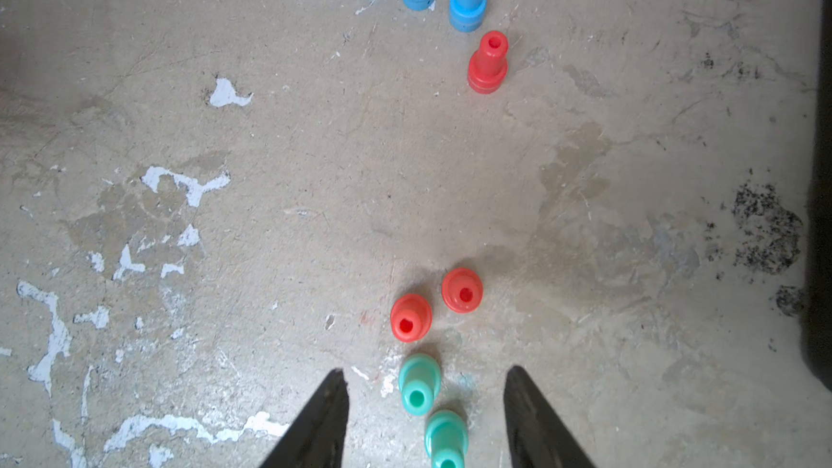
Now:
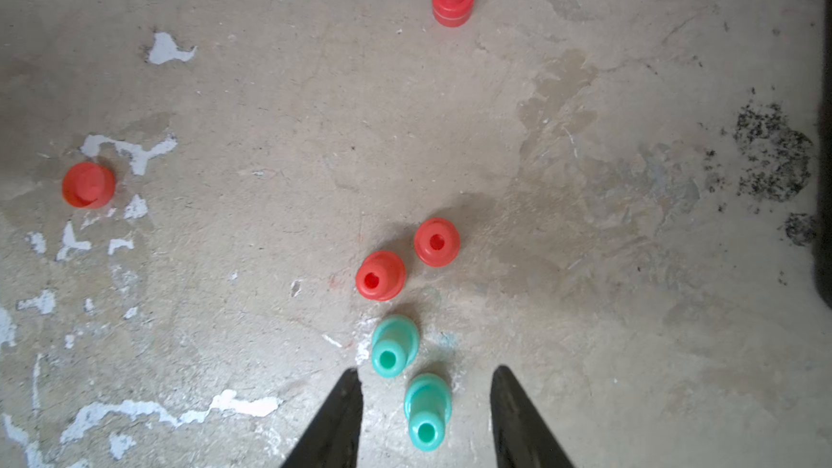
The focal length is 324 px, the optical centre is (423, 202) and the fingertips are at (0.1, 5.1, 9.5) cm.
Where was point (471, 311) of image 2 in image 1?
[489, 355]
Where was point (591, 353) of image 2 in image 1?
[596, 402]
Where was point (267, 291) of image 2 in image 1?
[304, 323]
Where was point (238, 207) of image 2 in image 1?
[282, 243]
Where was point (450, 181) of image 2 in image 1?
[475, 233]
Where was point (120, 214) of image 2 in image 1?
[173, 241]
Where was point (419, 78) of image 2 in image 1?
[452, 138]
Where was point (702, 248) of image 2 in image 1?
[700, 311]
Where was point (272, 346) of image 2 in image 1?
[305, 374]
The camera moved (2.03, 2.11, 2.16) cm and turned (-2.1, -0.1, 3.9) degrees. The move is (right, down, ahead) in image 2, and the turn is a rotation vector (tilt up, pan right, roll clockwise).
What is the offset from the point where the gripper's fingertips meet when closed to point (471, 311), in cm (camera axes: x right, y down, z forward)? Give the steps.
In image 1: (489, 355)
Lens distortion: small
With the camera's turn undone = (489, 355) rotated by (2.1, 0.1, -3.9) degrees = (498, 336)
Parallax in x = 498 - 471 = 27 px
Pixels from centre = 498 - 423 = 75 px
Depth = (focal length * move right - pixels from centre * move ahead) / parallax = (324 * 2.03 - 75 * 2.16) / 27 = (657.72 - 162) / 27 = 495.72 / 27 = 18.4 cm
Right of the camera ≈ 2.7 cm
Down from the camera ≈ 5.8 cm
Offset = (right, down, depth) - fingertips = (2.7, 5.8, 18.4) - (0.1, 5.1, 9.5) = (2.6, 0.7, 8.9) cm
Between the fingers? no
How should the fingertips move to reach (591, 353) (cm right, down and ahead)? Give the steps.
In image 1: (596, 402)
Lens distortion: small, but non-square pixels can throw off triangulation
Depth by eye ≈ 18.6 cm
Right of the camera ≈ 9.7 cm
Down from the camera ≈ 8.1 cm
Offset = (right, down, depth) - fingertips = (9.7, 8.1, 18.6) - (0.1, 5.1, 9.5) = (9.6, 3.0, 9.1) cm
Between the fingers? no
